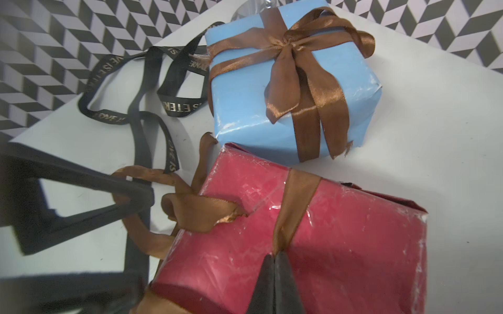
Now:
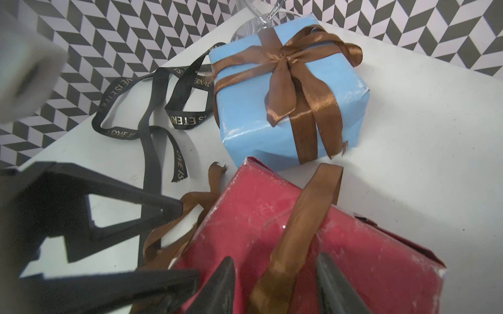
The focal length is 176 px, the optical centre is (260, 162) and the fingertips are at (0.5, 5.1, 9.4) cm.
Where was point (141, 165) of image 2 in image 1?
[130, 153]
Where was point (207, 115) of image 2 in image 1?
[202, 103]
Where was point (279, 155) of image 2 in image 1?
[278, 152]
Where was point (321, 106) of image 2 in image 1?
[327, 103]
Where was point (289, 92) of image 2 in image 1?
[293, 85]
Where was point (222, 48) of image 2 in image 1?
[220, 28]
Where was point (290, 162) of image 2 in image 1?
[289, 160]
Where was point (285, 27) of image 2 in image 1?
[292, 8]
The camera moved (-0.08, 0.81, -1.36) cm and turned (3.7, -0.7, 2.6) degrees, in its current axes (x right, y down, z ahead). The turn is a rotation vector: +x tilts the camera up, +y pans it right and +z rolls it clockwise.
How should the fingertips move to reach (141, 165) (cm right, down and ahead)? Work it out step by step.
Same point in image 1: (130, 153)
Lens distortion: small
Without the rotation = (130, 153) rotated by (-3.7, 0.7, -2.6) degrees = (133, 170)
Shift in x = 133 − 141 = -8 px, too small to triangulate
Estimated depth ≈ 26.6 cm
Right of the camera ≈ -18.2 cm
Down from the camera ≈ 0.4 cm
From the fingertips = (right, down, depth) − fingertips = (-18.2, 0.4, 26.6) − (0.5, 5.1, 9.4) = (-18.7, -4.7, 17.2) cm
Would the fingertips close on that exact spot? no
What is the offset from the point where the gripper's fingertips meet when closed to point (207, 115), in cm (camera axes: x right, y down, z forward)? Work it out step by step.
Same point in image 1: (202, 103)
Lens distortion: small
Without the rotation = (202, 103) rotated by (-3.7, 0.7, -2.6) degrees = (203, 118)
Shift in x = 203 − 207 = -4 px, too small to triangulate
Estimated depth ≈ 28.1 cm
Right of the camera ≈ -8.6 cm
Down from the camera ≈ -7.0 cm
From the fingertips = (right, down, depth) − fingertips = (-8.6, -7.0, 28.1) − (0.5, 5.1, 9.4) = (-9.1, -12.1, 18.7) cm
Would the fingertips close on that exact spot? no
